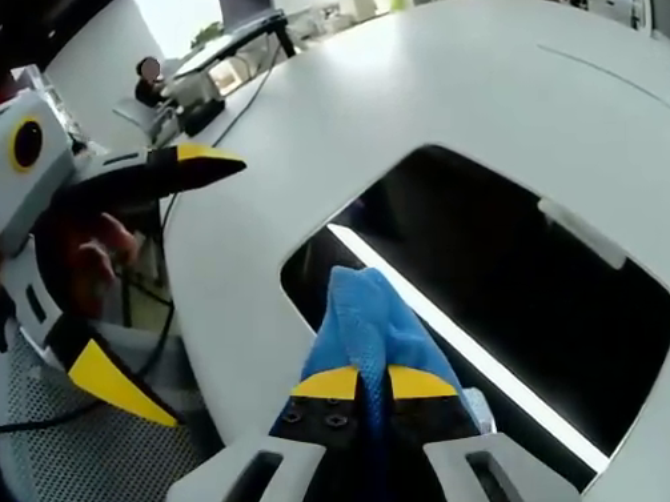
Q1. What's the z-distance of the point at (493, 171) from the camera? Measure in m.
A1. about 0.169 m

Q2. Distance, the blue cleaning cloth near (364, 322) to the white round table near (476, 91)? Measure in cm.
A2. about 26.5 cm

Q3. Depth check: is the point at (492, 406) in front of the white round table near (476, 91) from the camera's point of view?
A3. yes

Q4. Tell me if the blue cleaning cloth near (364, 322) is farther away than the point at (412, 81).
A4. no

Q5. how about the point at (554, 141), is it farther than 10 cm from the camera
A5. yes

